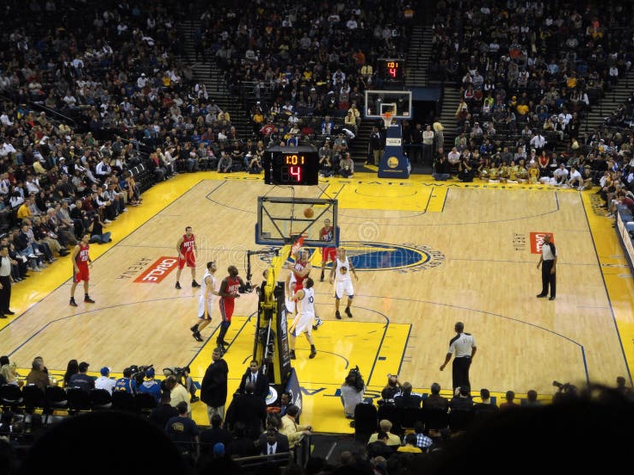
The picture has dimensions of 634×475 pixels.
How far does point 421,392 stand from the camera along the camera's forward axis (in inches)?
591

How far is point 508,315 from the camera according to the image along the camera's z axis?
1873 cm

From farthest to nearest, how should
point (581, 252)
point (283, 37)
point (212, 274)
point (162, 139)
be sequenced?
point (283, 37)
point (162, 139)
point (581, 252)
point (212, 274)

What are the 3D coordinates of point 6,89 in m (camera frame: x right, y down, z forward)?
(-11.16, -5.30, 33.98)

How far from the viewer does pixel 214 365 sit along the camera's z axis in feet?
44.0

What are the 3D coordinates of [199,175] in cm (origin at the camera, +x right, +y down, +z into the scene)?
(-419, -219, 3360)

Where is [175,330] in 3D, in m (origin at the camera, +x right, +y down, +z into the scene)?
(-2.68, 1.77, 17.90)

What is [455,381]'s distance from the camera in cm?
1453

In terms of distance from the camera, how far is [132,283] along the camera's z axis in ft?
68.8

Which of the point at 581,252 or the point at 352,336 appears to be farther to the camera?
the point at 581,252

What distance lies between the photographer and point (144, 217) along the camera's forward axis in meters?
27.3

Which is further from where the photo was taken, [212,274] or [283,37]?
[283,37]

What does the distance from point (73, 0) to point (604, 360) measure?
3223 cm

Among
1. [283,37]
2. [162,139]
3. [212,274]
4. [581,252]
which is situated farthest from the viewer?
[283,37]

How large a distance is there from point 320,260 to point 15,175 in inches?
353

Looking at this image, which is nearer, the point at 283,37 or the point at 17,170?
the point at 17,170

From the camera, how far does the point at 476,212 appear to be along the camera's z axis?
91.8 feet

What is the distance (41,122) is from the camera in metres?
30.8

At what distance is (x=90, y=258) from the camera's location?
76.0 feet

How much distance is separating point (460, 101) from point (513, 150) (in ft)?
13.4

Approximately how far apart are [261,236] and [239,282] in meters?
1.18

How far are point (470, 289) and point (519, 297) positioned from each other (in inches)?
42.4

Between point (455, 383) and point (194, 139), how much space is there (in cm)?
2254
